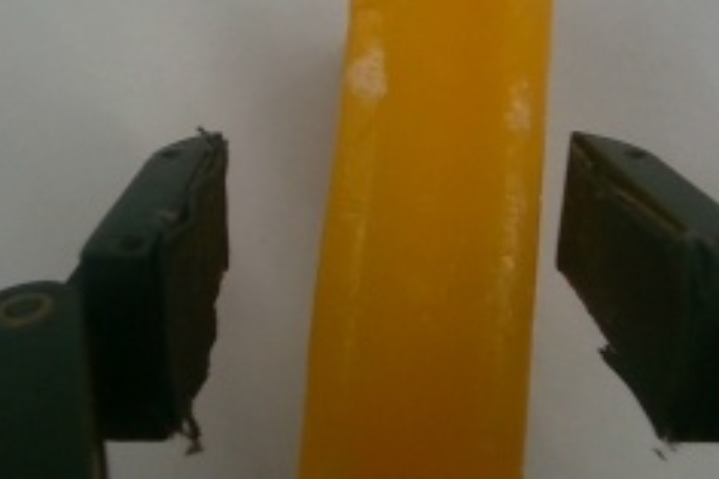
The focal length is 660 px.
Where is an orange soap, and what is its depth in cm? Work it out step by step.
Location: (425, 291)
Edge pixels: (329, 198), (536, 216)
Size in the image = √((536 - 329)² + (216 - 198)²) = 208 px
True size ≈ 2.7 cm
Distance = focal length × true size / size in the image = 660 × 2.7 / 208 = 8.6 cm
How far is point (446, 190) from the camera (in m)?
0.086
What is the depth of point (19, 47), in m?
0.160
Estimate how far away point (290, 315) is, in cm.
15.0
